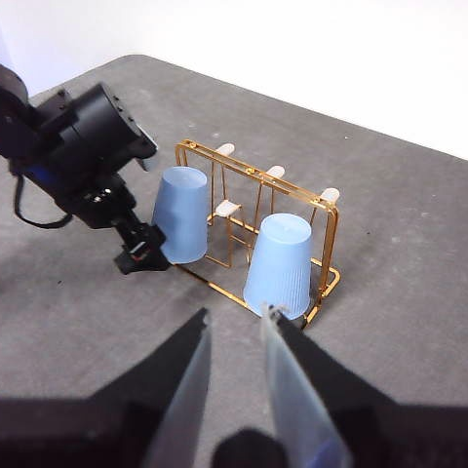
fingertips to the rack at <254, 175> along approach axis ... 38.7 cm
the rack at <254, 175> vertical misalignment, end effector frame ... Down by 4.9 cm
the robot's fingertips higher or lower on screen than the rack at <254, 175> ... Lower
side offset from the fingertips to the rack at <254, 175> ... Right by 1.3 cm
